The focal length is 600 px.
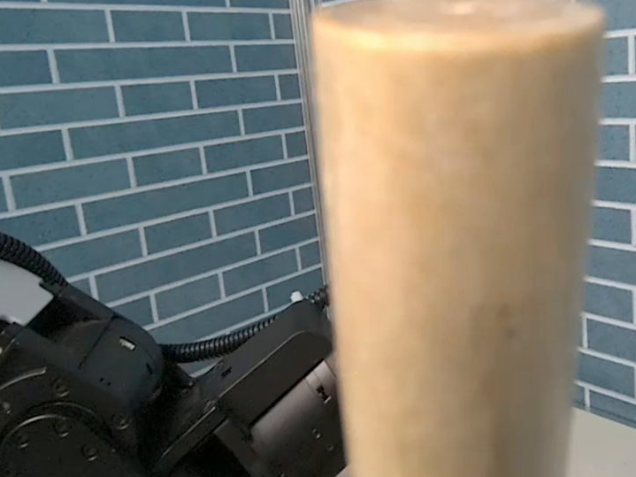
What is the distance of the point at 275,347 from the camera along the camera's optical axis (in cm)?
28.1

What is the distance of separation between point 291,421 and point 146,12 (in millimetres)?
645

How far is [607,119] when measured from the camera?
56.2cm

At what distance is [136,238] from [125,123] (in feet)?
0.443

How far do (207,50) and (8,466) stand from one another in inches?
25.90

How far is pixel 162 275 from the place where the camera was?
0.849 meters

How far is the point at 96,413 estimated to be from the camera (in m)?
0.264

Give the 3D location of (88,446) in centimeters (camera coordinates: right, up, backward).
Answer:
(-8.3, -7.3, -26.1)

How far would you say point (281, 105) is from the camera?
36.02 inches

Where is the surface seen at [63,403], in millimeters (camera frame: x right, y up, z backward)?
(-93, -58, -262)

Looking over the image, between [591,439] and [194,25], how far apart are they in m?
0.677

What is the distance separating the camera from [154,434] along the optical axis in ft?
0.915

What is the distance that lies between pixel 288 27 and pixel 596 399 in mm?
643

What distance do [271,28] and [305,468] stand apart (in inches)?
28.34

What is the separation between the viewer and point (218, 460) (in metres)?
0.291

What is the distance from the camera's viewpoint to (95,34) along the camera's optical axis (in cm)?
76.3

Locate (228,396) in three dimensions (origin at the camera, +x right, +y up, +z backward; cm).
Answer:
(-3.4, -6.2, -27.8)

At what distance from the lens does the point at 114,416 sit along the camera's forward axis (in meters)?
0.263
